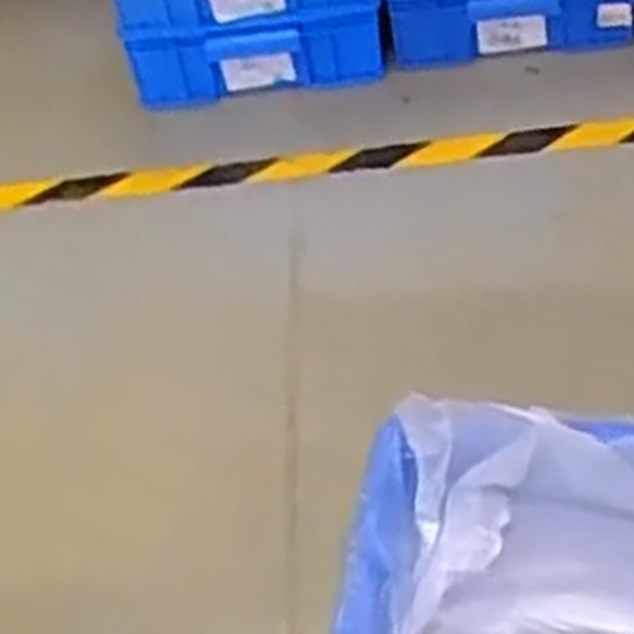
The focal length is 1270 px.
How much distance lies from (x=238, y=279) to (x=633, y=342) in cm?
41.2

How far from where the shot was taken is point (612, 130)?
1338 mm

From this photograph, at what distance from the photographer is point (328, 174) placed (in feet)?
4.369

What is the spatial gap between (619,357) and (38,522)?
586 millimetres

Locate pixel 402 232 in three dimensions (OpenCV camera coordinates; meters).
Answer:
(0.088, -0.087, 1.311)

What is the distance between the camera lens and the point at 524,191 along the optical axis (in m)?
1.309

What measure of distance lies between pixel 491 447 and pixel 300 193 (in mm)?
456

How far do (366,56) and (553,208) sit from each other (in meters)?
0.279

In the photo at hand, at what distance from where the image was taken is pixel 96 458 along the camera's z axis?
1.261 meters

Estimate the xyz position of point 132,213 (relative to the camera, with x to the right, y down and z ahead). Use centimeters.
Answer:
(-18.5, -10.6, 131.0)

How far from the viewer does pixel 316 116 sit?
4.721 ft

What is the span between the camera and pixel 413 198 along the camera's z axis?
1.316 meters

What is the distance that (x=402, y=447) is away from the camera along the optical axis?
93.3 centimetres

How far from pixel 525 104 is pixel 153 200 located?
0.418 m

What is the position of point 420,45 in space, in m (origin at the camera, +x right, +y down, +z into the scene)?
(0.116, -0.308, 1.417)

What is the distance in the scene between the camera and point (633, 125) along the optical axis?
1341 millimetres

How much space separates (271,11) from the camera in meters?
1.354
